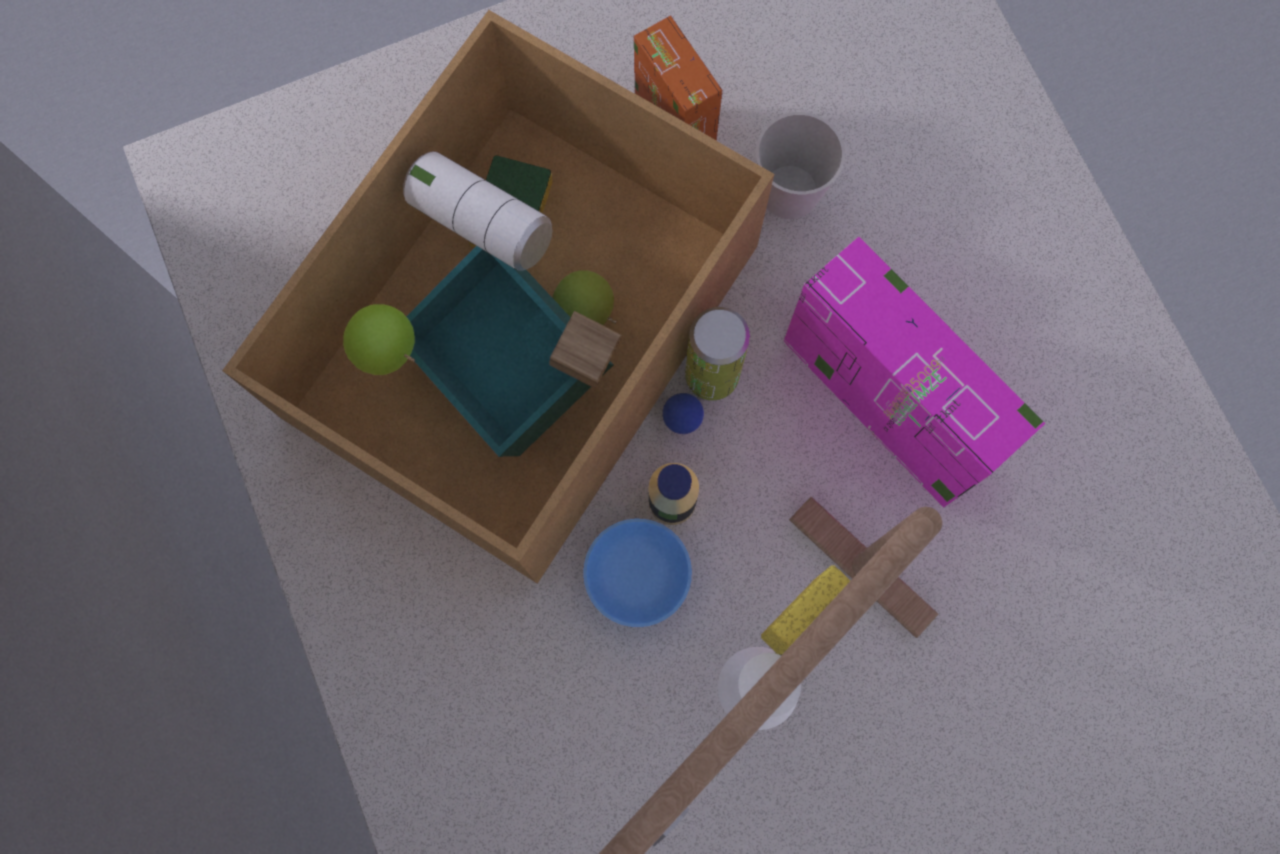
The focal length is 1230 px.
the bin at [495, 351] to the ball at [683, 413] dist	18.9 cm
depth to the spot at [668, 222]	124.0 cm
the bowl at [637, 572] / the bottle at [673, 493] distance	12.3 cm
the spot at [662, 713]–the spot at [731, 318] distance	36.7 cm
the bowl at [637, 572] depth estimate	115.8 cm
